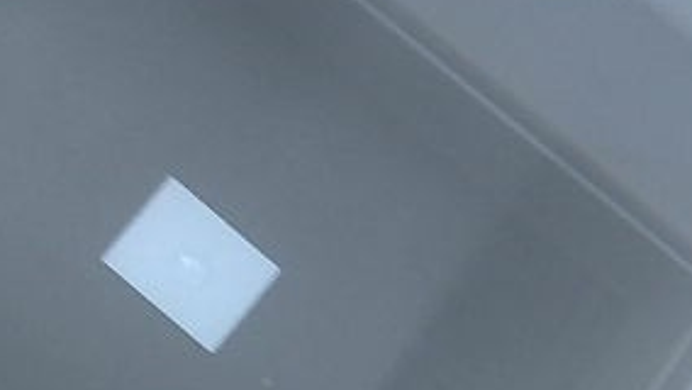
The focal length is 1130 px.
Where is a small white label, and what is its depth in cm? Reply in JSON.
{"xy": [176, 254], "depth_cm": 35.6}
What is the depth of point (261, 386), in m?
0.36
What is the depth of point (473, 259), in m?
0.37
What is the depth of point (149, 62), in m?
0.36
